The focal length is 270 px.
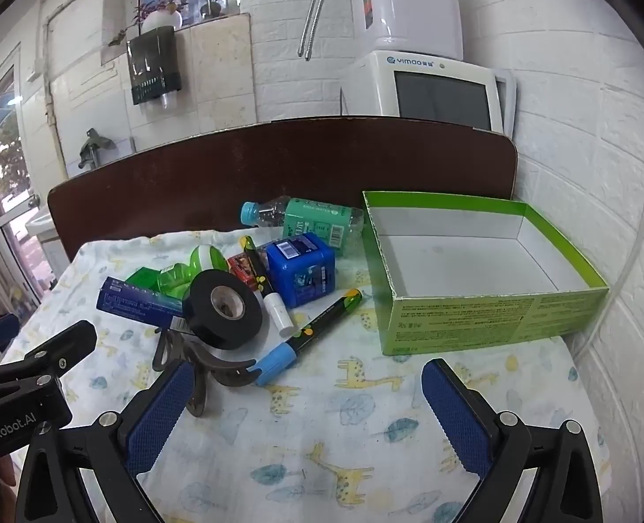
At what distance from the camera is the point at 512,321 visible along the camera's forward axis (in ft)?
0.62

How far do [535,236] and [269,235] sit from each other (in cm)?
39.3

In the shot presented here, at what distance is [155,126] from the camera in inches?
27.78

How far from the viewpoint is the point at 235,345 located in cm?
21.0

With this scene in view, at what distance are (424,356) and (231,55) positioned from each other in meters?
0.89

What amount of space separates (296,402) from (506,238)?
39.2 cm

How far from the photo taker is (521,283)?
0.918 feet

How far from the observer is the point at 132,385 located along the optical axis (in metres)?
0.18

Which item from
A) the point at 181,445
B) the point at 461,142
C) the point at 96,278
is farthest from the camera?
the point at 96,278

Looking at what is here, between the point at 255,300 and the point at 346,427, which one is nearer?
the point at 346,427

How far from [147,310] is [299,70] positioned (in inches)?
30.82

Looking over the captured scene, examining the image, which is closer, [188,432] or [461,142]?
[188,432]

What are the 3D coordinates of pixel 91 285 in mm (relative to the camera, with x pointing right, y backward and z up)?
(-371, -321, -30)

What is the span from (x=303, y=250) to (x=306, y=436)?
16.5 centimetres

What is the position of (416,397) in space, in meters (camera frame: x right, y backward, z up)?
(0.074, -0.181, -0.102)

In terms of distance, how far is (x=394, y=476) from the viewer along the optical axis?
0.13 metres

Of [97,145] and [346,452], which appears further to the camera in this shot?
[97,145]

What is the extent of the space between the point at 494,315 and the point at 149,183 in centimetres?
44.6

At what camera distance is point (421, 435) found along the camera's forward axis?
0.504 ft

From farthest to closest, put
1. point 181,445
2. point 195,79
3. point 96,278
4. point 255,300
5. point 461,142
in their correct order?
1. point 195,79
2. point 96,278
3. point 461,142
4. point 255,300
5. point 181,445

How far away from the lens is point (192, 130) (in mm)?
736

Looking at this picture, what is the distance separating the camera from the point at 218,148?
1.026 feet

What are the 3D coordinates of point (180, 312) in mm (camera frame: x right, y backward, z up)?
(-119, -204, -41)
